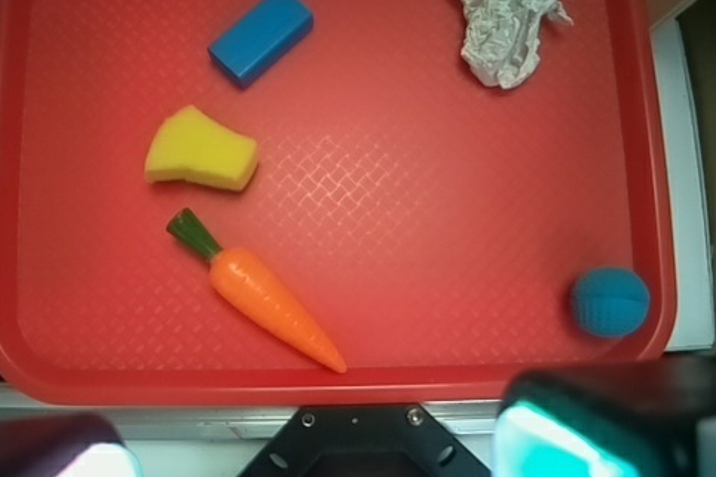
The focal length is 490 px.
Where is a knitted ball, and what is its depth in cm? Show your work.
Pixel: (611, 302)
Opposite edges: (571, 303), (649, 303)
Size in pixels = 649 - 571 = 78 px
Real size: about 4.0 cm
Distance from the camera = focal length * real size / size in pixels = 490 * 4.0 / 78 = 25.1 cm
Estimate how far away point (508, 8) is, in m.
0.283
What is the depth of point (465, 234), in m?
0.296
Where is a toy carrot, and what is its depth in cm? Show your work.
Pixel: (262, 293)
Opposite edges: (172, 219), (345, 370)
Size in pixels = sqrt((345 - 172)^2 + (370 - 219)^2) = 230 px
Real size: about 12.8 cm
Distance from the camera = focal length * real size / size in pixels = 490 * 12.8 / 230 = 27.3 cm
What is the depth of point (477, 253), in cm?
29.5
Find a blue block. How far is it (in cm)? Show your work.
Pixel: (262, 34)
Opposite edges: (222, 71), (302, 2)
Size in pixels = sqrt((302 - 222)^2 + (71 - 2)^2) = 106 px
Real size: about 6.5 cm
Distance from the camera = focal length * real size / size in pixels = 490 * 6.5 / 106 = 30.0 cm
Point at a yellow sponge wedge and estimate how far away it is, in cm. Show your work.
Pixel: (199, 152)
Opposite edges: (151, 141), (258, 154)
Size in pixels = sqrt((258 - 151)^2 + (154 - 141)^2) = 108 px
Real size: about 5.9 cm
Distance from the camera = focal length * real size / size in pixels = 490 * 5.9 / 108 = 26.8 cm
